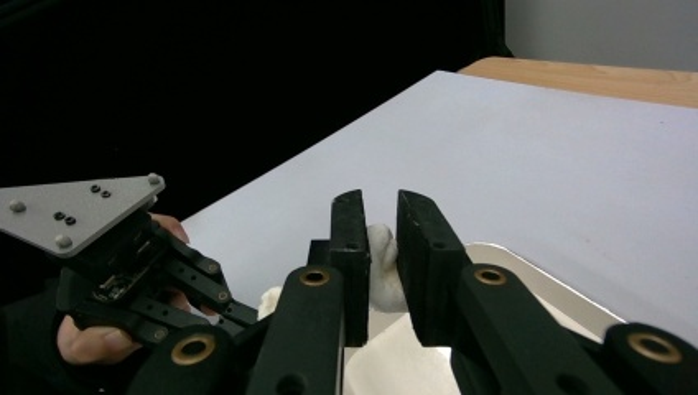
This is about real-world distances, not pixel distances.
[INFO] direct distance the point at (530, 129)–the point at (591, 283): 20 cm
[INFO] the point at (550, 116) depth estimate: 37 cm
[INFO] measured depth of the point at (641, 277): 21 cm
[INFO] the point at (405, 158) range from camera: 42 cm
